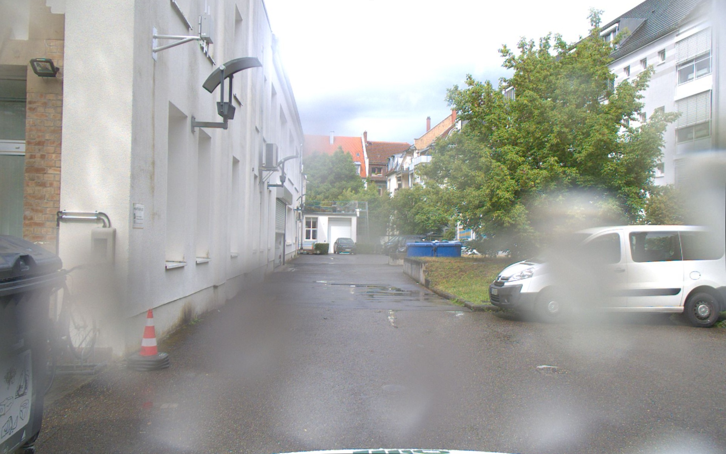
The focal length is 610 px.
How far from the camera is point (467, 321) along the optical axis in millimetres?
11554

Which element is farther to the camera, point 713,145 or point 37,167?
point 713,145

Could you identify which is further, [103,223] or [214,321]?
[214,321]

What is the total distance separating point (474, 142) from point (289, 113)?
12.0 metres

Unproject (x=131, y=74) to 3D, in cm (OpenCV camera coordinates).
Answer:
(-276, -165, 709)

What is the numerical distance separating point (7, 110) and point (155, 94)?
188 centimetres

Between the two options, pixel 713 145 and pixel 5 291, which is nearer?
pixel 5 291

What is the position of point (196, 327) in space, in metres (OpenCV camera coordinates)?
(-2.64, 1.52, 9.32)

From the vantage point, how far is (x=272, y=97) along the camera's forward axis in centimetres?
2307

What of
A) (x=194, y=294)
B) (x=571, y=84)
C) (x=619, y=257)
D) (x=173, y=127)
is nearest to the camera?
(x=173, y=127)

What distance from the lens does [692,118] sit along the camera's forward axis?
3214cm

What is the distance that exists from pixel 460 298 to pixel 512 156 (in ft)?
22.2

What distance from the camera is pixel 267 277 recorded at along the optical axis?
73.9 feet

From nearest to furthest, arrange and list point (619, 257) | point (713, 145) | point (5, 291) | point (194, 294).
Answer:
1. point (5, 291)
2. point (194, 294)
3. point (619, 257)
4. point (713, 145)

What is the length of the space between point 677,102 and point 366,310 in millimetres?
27820

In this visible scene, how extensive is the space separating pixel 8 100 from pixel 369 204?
67.3 metres

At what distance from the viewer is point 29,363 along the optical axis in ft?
10.9

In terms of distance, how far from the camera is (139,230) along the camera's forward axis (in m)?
7.37

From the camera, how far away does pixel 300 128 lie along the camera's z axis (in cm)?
4184

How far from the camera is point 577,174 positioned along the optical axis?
18.8 metres

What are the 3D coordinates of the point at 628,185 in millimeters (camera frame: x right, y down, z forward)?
(8151, -1135, 19177)

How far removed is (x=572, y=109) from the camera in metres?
18.9

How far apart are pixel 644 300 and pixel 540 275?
6.94ft
